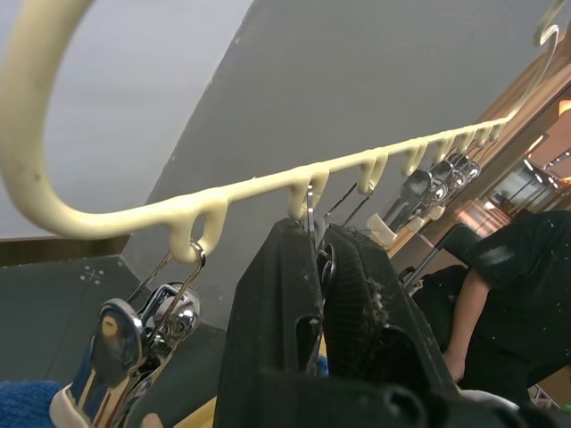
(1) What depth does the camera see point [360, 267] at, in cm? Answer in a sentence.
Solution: The distance between the lens and point [360, 267] is 7.4cm.
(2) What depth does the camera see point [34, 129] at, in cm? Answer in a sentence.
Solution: The distance between the lens and point [34, 129] is 7.2cm.
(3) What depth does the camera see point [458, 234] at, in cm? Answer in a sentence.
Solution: The distance between the lens and point [458, 234] is 95.6cm.
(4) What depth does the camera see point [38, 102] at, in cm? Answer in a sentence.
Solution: The distance between the lens and point [38, 102] is 7.1cm.
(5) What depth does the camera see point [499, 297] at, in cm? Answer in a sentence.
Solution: The distance between the lens and point [499, 297] is 90.9cm.
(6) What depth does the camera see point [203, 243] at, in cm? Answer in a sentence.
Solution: The distance between the lens and point [203, 243] is 9.5cm.
